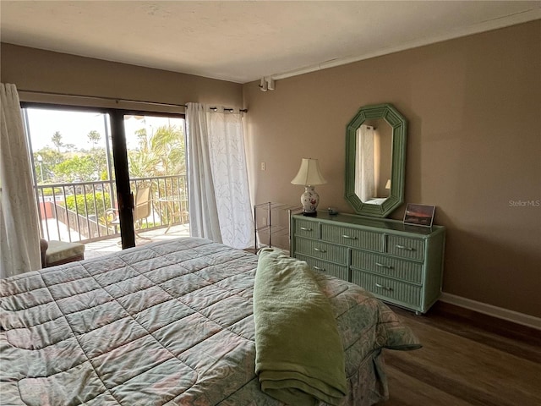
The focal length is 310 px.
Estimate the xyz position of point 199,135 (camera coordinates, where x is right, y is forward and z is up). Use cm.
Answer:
(-87, 379, 82)

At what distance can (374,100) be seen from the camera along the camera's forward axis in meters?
3.04

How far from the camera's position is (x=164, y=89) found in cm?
353

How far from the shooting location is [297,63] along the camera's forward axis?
11.1 feet

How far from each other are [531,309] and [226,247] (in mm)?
2398

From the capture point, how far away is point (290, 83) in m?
3.73

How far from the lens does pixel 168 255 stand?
217 cm

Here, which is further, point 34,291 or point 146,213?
point 146,213

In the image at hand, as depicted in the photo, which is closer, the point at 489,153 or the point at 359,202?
the point at 489,153

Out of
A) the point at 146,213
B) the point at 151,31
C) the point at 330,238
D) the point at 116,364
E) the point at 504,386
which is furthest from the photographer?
the point at 146,213

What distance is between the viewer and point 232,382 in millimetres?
1027

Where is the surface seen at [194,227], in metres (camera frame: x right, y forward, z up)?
(-0.94, 3.88, -0.31)

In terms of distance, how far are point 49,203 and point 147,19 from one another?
261 cm

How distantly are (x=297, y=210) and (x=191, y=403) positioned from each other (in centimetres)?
301

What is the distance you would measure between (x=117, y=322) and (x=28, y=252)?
198 centimetres

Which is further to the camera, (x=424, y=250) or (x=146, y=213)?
(x=146, y=213)

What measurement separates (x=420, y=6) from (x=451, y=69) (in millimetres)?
733

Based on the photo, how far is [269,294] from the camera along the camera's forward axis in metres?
1.39

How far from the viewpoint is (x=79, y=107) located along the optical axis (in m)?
2.99

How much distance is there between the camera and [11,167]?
2.59 m

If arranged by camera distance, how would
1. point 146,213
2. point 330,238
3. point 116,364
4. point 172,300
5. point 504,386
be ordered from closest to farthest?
point 116,364 → point 172,300 → point 504,386 → point 330,238 → point 146,213

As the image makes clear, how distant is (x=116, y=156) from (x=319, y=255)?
7.76 ft

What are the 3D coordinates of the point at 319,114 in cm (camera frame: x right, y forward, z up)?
(56, 350, 99)
